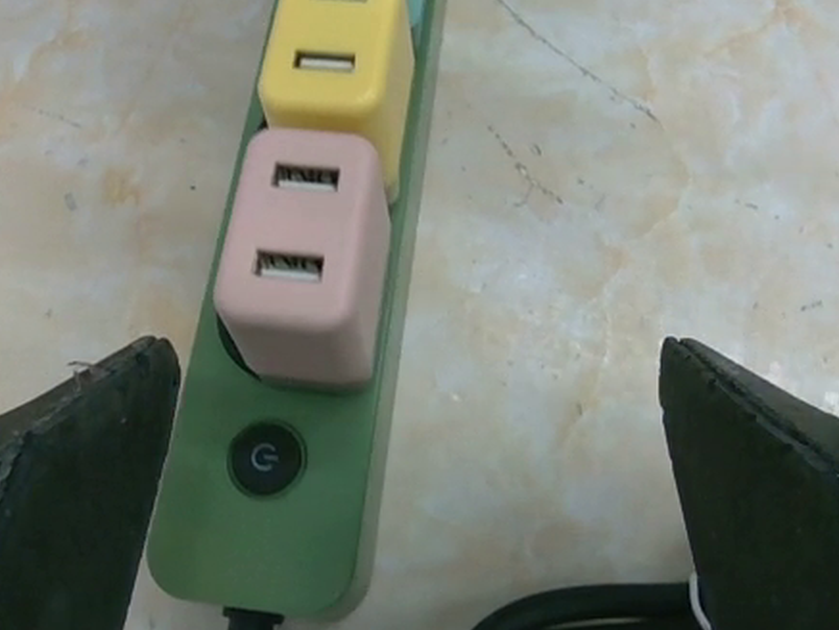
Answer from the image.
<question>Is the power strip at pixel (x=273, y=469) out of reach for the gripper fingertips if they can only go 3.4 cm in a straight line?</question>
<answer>Yes.</answer>
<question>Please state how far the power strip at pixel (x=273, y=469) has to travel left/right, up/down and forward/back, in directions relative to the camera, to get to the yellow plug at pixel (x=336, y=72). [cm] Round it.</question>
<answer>Right 1 cm / up 8 cm / back 1 cm.</answer>
